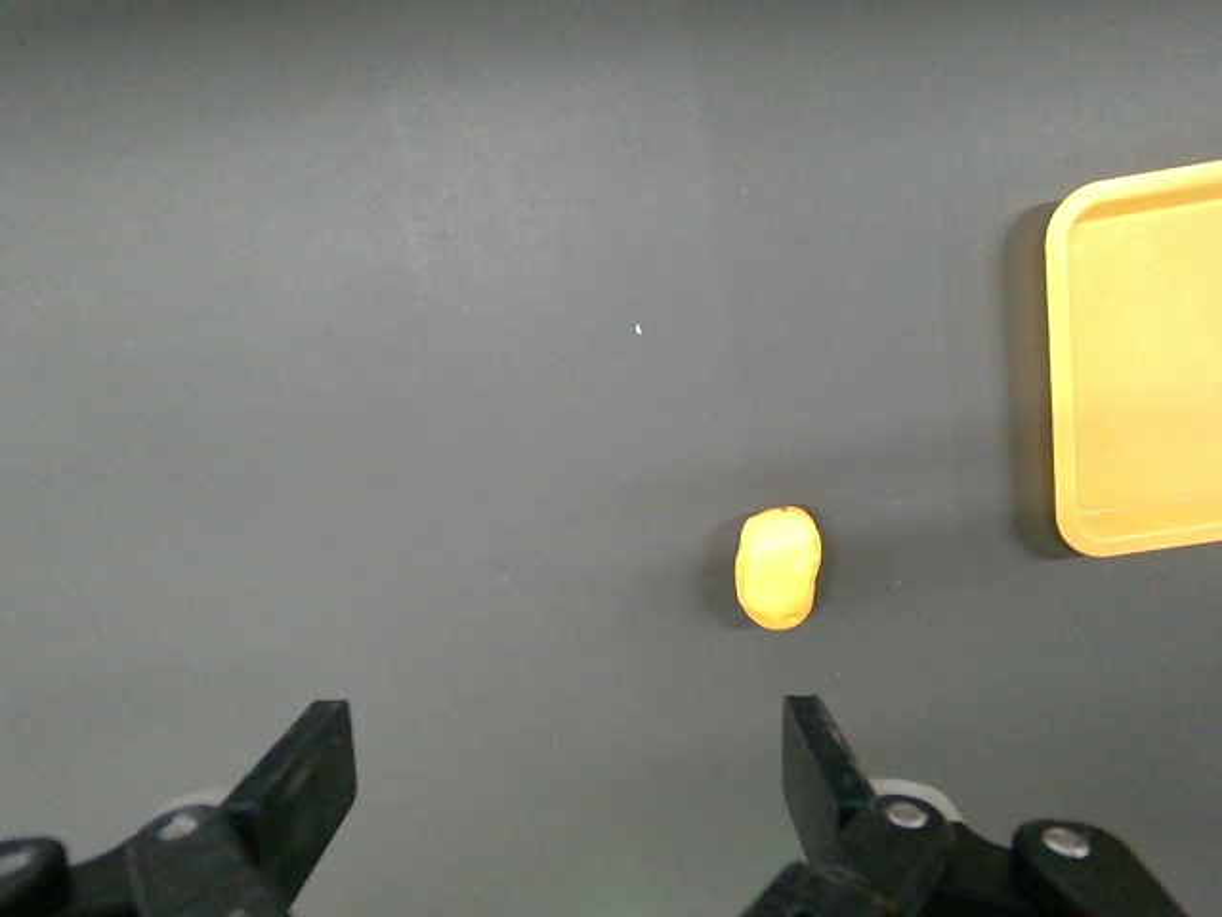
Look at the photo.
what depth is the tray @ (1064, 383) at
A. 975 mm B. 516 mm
B.
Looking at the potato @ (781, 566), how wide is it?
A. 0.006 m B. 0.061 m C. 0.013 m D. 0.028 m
B.
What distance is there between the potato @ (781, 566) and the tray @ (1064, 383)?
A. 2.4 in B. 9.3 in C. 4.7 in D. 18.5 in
B.
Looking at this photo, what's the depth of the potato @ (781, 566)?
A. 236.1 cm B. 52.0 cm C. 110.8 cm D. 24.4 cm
B.
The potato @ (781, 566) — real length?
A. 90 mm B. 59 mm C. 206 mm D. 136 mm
A.
